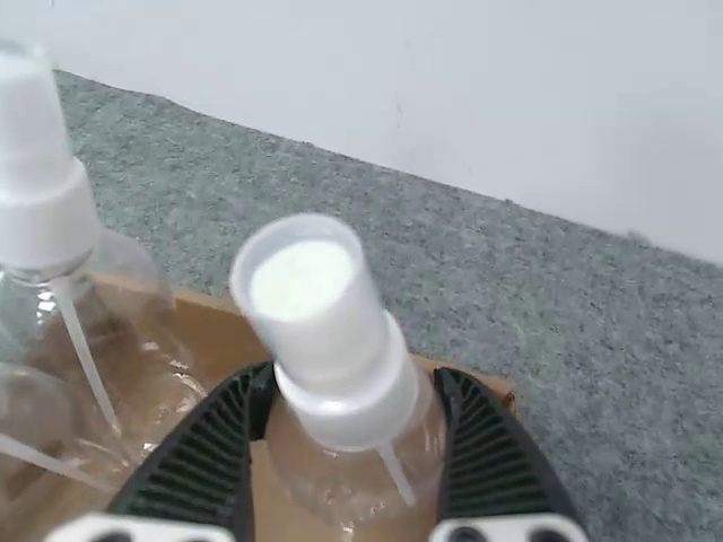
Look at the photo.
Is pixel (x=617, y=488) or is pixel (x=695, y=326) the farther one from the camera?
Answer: The farther one is pixel (x=695, y=326).
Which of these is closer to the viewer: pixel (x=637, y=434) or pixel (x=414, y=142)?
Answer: Pixel (x=637, y=434) sits closer.
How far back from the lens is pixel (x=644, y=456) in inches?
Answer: The camera is 7.7 in from pixel (x=644, y=456).
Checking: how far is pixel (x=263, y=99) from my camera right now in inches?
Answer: Close to 11.8 in.
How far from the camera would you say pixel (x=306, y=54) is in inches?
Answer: I'd estimate 10.5 in.
